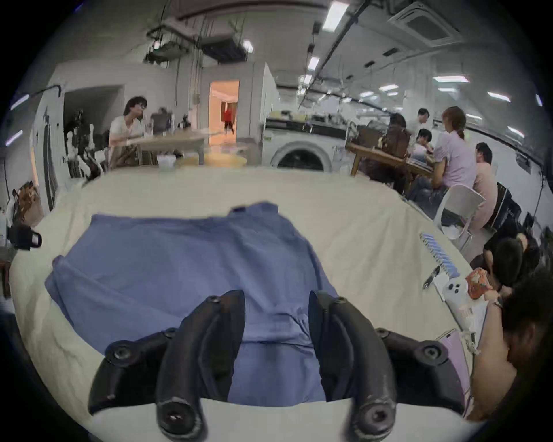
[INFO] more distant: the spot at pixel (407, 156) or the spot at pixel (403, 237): The spot at pixel (407, 156).
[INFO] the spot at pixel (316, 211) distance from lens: 47.9cm.
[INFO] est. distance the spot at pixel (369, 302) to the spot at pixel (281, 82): 806.0cm.
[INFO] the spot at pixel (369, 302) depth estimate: 23.0cm.
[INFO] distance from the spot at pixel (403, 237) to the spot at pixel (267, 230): 40.9cm.
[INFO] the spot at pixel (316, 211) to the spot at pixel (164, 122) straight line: 161.6cm.
